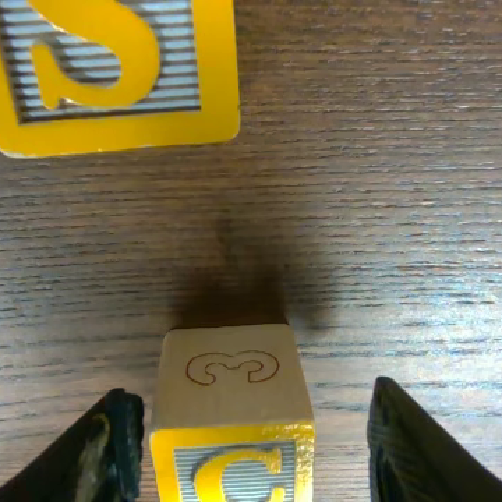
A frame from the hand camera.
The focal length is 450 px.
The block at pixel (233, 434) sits 1.5 cm from the gripper's fingertips.
